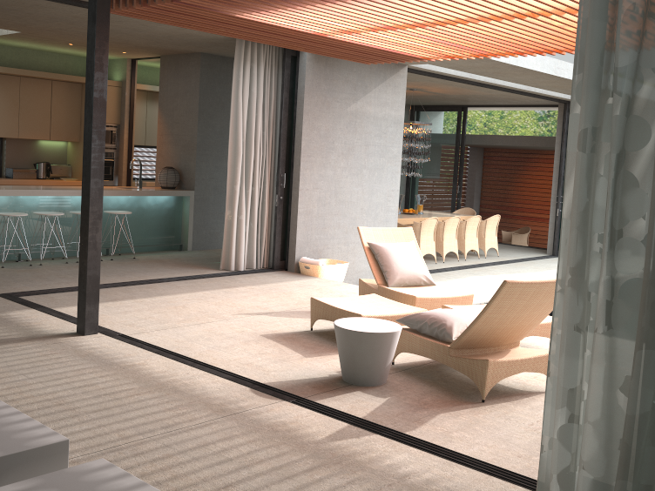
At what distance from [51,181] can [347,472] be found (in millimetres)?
9427

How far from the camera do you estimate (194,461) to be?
3797 mm

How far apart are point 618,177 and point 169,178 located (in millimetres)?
9039

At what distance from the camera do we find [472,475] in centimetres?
386

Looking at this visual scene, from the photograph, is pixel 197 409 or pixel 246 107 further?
pixel 246 107

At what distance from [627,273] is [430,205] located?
1638 cm

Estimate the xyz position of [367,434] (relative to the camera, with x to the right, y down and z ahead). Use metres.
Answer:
(0.22, 1.05, 4.32)

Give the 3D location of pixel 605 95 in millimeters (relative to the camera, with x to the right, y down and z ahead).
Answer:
(1141, -617, 3162)

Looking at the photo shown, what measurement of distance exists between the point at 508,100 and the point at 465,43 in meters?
9.03

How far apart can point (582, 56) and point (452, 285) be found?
8.65 metres

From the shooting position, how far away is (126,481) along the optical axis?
116 inches

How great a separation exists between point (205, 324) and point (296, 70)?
4358 mm

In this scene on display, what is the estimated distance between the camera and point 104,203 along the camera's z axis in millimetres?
10497

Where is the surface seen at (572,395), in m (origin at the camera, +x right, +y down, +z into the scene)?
(1.01, 0.62, 3.24)

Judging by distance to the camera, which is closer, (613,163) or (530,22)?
(613,163)

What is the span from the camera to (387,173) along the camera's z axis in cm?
1135

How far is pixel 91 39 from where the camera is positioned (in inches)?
230

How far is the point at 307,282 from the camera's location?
9.40m

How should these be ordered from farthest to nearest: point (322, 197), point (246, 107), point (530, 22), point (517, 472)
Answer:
1. point (322, 197)
2. point (246, 107)
3. point (530, 22)
4. point (517, 472)

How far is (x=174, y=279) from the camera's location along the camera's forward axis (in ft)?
29.2

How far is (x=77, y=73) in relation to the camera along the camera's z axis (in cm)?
1262

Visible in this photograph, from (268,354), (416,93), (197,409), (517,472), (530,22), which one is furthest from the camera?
(416,93)

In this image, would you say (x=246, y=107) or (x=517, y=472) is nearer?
(x=517, y=472)
